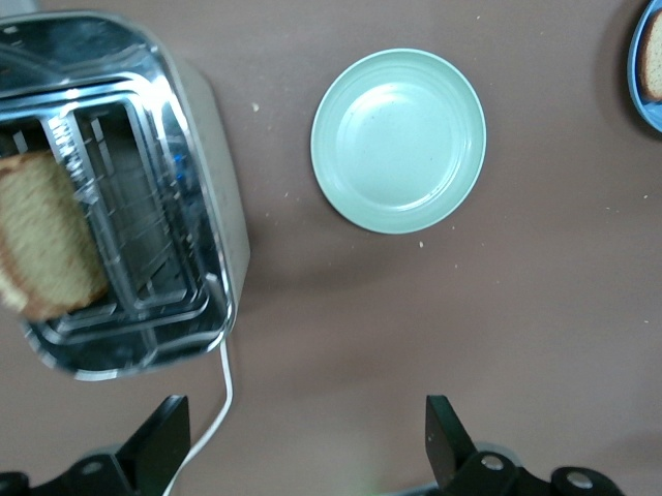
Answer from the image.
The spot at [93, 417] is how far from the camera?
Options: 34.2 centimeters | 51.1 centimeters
51.1 centimeters
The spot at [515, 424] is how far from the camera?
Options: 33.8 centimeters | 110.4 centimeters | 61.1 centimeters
61.1 centimeters
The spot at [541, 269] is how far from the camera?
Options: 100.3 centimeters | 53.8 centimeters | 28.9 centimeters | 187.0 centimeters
53.8 centimeters
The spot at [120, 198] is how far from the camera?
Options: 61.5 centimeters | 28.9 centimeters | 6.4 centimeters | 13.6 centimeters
28.9 centimeters
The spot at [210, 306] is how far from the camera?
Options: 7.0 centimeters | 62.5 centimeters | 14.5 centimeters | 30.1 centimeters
30.1 centimeters
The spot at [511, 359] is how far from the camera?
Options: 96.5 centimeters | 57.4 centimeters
57.4 centimeters
